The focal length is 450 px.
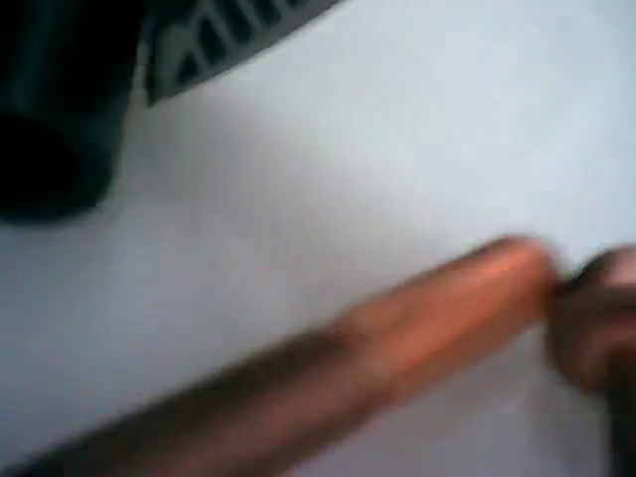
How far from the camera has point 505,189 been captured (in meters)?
0.12

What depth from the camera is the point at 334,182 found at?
0.390 ft

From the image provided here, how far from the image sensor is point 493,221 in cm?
12.7

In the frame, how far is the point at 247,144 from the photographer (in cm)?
11.0

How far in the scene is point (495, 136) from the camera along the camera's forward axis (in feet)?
0.38

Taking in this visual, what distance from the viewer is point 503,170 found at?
4.74 inches

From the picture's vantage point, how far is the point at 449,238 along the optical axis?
0.423 ft

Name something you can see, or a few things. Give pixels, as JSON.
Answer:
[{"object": "copper-coloured rod", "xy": [397, 329]}]
